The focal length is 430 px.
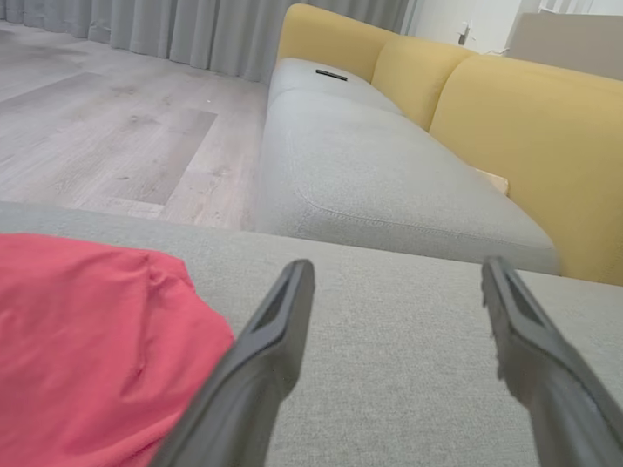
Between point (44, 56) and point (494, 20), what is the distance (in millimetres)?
2435

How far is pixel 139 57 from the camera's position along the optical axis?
332.8 cm

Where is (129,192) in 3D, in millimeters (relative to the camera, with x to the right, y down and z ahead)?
(-515, -119, 1341)

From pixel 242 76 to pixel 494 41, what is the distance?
224.9 cm

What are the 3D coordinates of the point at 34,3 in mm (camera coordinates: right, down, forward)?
(-1927, -1616, 3305)

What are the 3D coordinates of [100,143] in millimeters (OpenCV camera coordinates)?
(-720, -314, 1629)

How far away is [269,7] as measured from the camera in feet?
11.101

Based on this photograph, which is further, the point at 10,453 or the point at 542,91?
the point at 542,91

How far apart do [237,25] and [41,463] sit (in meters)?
3.676

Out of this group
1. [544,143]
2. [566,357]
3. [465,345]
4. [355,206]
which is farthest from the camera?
[544,143]

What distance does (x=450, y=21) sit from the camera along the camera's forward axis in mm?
2438

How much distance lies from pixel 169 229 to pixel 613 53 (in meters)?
1.385

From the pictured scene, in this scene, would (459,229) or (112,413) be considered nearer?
(112,413)

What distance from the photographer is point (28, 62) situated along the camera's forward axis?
7.935ft

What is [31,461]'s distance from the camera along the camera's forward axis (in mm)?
204

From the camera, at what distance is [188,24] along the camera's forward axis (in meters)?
3.403

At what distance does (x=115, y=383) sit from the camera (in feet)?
0.738

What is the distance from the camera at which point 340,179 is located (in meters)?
0.764

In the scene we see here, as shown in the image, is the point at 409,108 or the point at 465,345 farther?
the point at 409,108

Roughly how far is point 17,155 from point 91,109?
2.097ft

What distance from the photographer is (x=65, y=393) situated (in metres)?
0.224

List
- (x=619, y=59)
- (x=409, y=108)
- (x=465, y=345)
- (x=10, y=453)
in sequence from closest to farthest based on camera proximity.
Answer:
(x=10, y=453)
(x=465, y=345)
(x=619, y=59)
(x=409, y=108)

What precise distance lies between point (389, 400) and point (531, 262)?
0.610 metres
